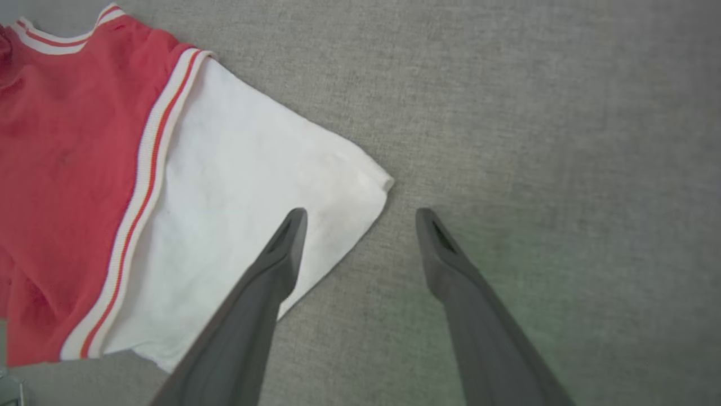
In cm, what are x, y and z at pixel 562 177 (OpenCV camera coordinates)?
(7.8, -0.9, 10.4)

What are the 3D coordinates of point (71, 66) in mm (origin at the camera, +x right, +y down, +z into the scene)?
(-195, -90, 174)

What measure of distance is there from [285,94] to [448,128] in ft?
0.263

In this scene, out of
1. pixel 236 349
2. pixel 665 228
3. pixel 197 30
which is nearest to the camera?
pixel 236 349

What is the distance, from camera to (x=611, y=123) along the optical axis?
10.3 cm

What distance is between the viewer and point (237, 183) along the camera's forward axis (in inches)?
5.22

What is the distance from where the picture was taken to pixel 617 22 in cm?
10.8

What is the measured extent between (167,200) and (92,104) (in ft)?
0.291

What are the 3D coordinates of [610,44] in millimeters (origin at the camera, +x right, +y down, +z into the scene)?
(104, -64, 108)

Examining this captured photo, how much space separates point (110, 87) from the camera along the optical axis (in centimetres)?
15.3

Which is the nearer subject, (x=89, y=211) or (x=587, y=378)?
(x=587, y=378)

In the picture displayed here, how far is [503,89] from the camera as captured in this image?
114 millimetres

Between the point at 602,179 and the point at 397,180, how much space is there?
0.077 metres

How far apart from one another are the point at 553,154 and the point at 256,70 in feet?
0.474

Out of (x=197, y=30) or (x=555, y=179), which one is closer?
(x=555, y=179)

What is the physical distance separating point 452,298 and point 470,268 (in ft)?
0.034

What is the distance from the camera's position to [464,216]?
0.110 meters

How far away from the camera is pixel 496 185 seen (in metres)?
0.109

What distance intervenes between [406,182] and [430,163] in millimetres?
13

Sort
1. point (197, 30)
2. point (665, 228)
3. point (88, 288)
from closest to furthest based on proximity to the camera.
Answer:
point (665, 228)
point (88, 288)
point (197, 30)

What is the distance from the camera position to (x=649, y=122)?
100mm

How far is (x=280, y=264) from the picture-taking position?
80 mm

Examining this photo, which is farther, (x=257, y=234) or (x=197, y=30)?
(x=197, y=30)
